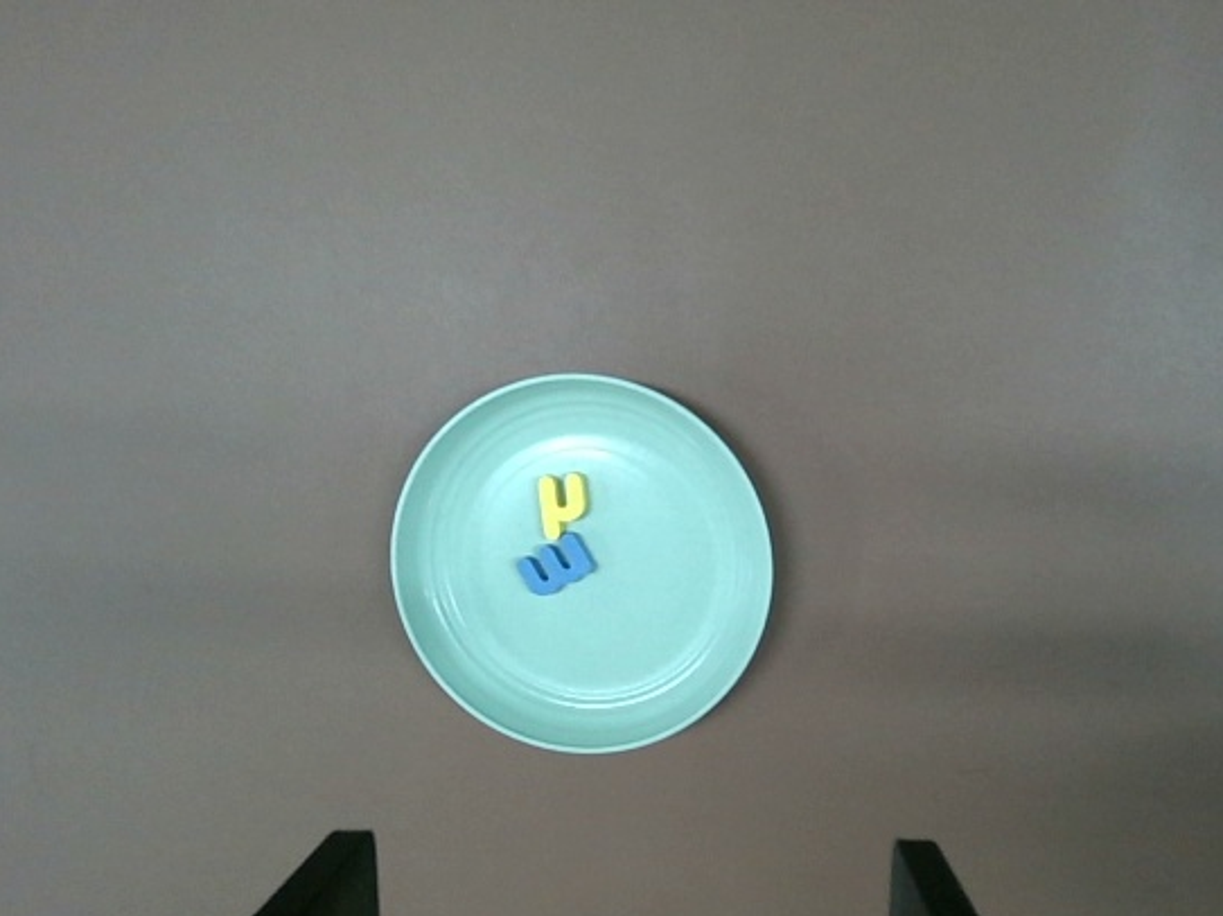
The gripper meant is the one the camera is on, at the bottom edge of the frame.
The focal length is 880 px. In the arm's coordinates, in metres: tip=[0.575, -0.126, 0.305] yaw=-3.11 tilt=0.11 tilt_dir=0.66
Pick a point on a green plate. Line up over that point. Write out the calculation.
Green plate: pixel (664, 655)
Where the gripper would land: (720, 583)
Gap right in the picture ≈ -0.031 m
Gap up in the picture ≈ -0.040 m
Picture right, in the arm's axes = (cos(yaw), sin(yaw)) = (cos(-3.11), sin(-3.11)) = (-1.000, -0.032)
Picture up, in the arm's axes = (-sin(yaw), cos(yaw)) = (0.032, -1.000)
Move = gap right × picture right + gap up × picture up = -0.031 × (-1.000, -0.032) + (-0.040) × (0.032, -1.000) = (0.030, 0.041) m
Goal = tip + move = (0.575, -0.126) + (0.030, 0.041) = (0.605, -0.085) m
Distance to move = √(0.030² + 0.041²) = 0.051 m
Lined up to begin with (within 0.02 m)? 0.051 ≥ 0.02, so no
